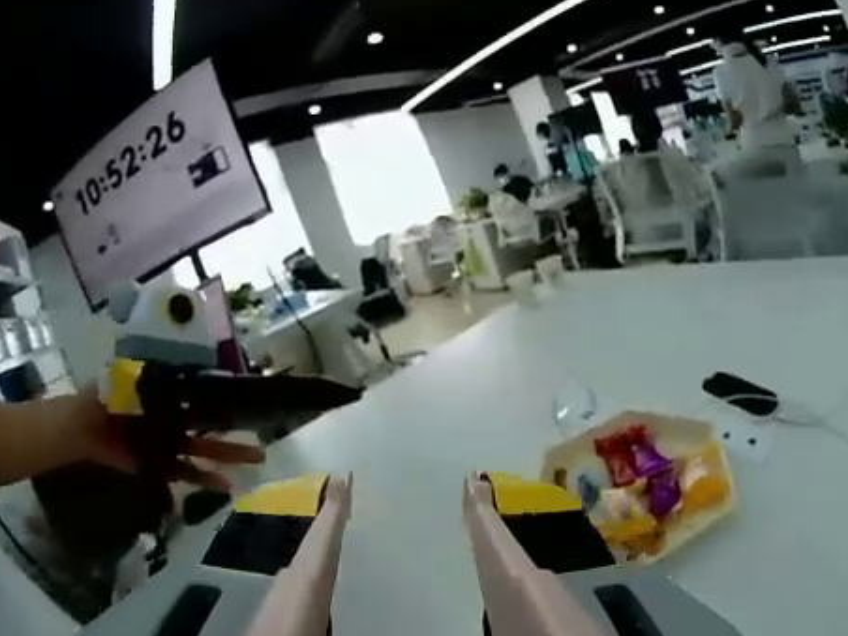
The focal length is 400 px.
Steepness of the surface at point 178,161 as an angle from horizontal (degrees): 84°
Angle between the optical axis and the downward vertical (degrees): 75°
